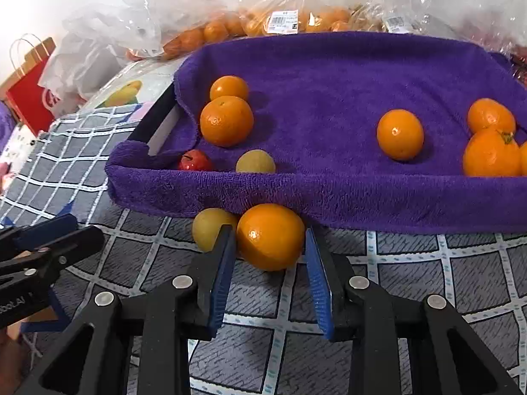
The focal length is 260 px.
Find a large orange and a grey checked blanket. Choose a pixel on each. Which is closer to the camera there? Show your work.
Large orange: pixel (226, 119), depth ≈ 17.9 cm
Grey checked blanket: pixel (260, 344), depth ≈ 10.1 cm
Depths: 10.1 < 17.9
Closer: grey checked blanket
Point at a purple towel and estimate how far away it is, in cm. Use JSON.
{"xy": [321, 92], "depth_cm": 22.7}
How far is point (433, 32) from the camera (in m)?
0.25
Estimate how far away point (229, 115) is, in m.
0.18
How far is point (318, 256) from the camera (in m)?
0.09
